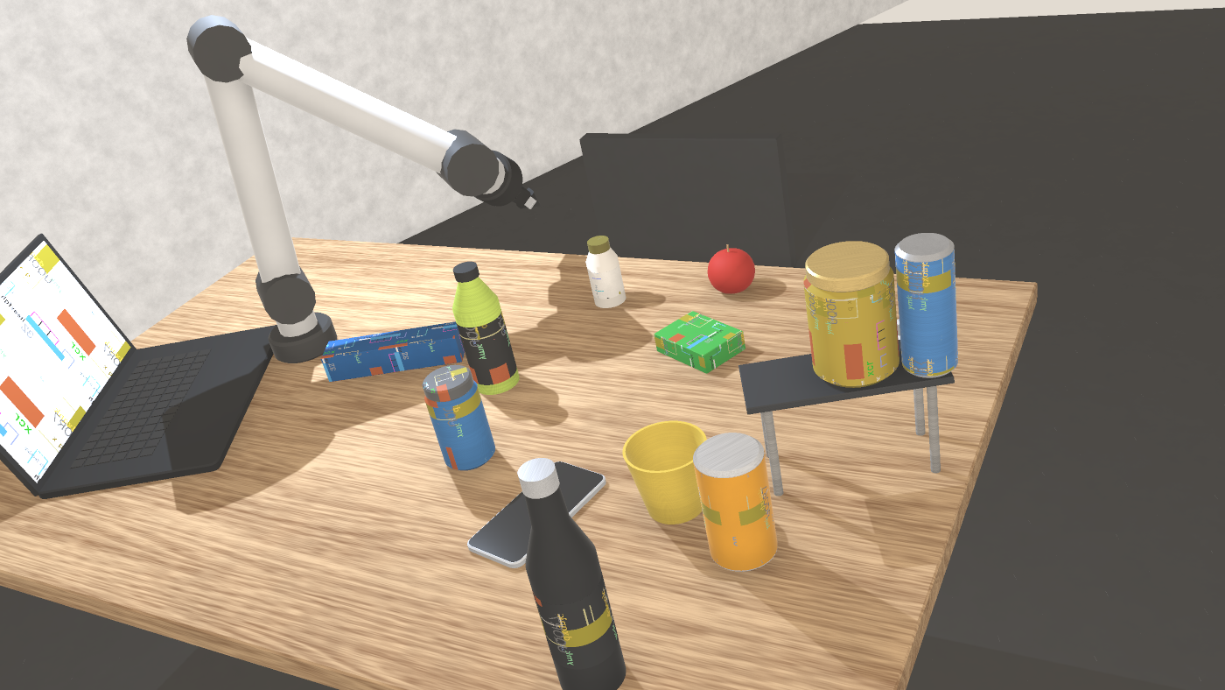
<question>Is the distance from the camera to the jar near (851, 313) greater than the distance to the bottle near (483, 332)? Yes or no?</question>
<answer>No.</answer>
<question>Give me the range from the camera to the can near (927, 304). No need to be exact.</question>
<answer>1.0 metres.</answer>
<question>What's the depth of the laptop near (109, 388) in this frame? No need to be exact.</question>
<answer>1.6 metres.</answer>
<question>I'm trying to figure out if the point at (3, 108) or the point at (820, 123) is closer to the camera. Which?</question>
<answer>The point at (3, 108).</answer>
